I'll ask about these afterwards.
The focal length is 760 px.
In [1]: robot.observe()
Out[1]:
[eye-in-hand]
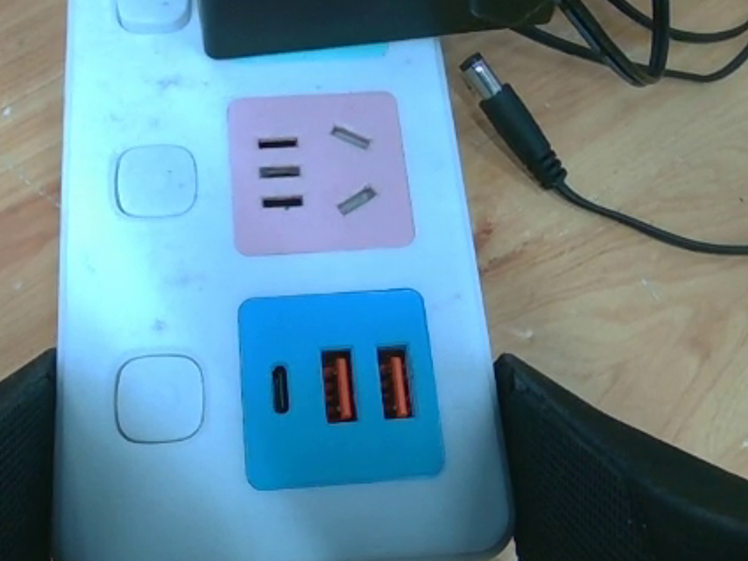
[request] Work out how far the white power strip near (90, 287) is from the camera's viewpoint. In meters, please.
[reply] I'd estimate 0.137 meters.
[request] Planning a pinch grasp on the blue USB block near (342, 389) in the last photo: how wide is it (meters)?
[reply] Around 0.034 meters, I'd say.
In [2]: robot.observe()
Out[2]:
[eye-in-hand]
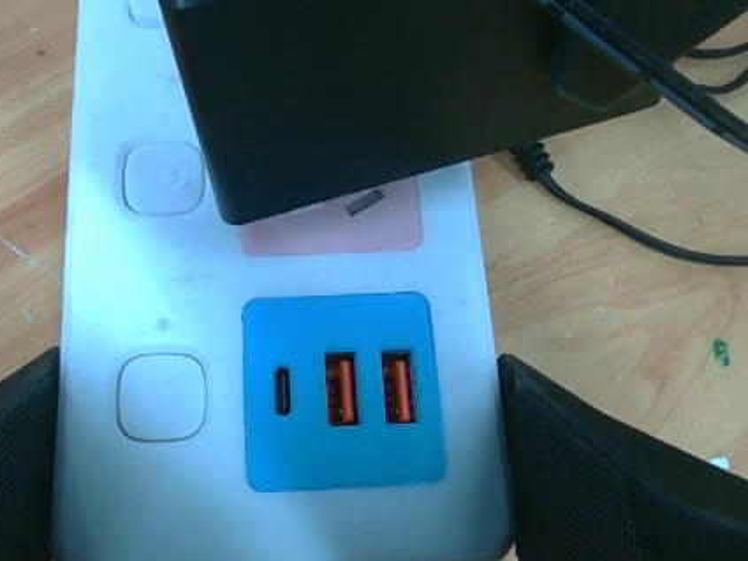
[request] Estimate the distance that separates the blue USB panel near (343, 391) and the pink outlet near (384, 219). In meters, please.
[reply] Straight line: 0.034 meters.
